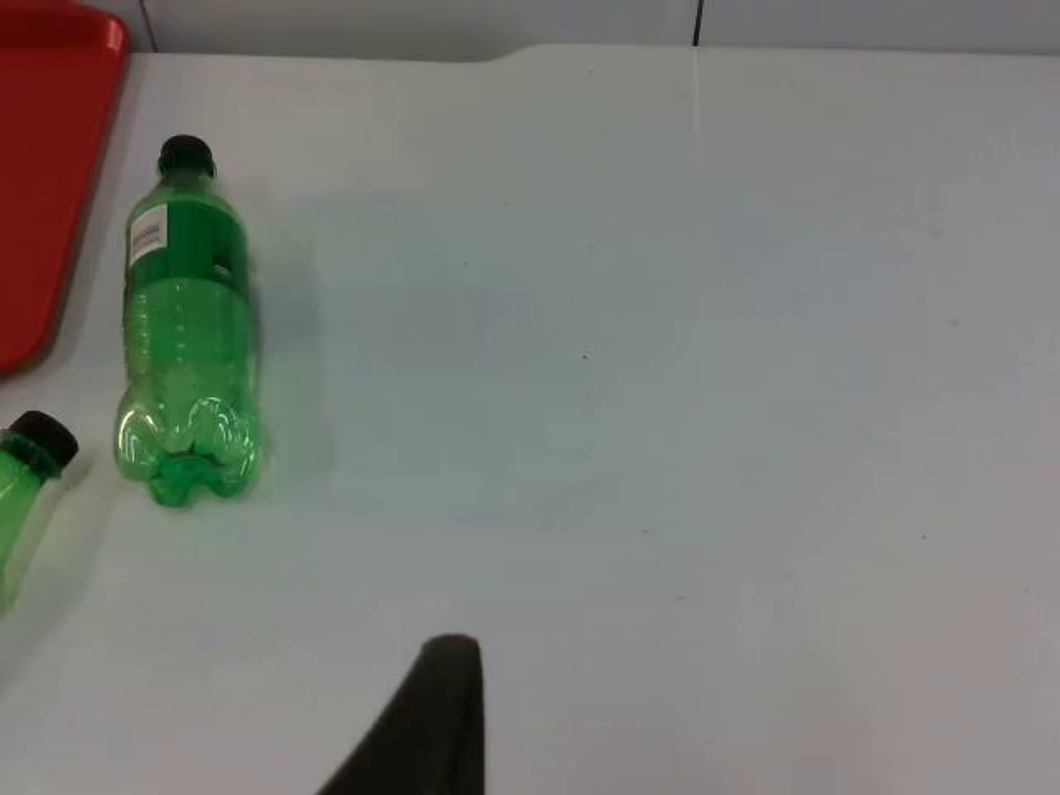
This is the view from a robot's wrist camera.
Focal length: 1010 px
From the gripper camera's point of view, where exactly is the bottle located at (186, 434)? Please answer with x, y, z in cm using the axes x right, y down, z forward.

(-14.7, 0.4, 43.7)

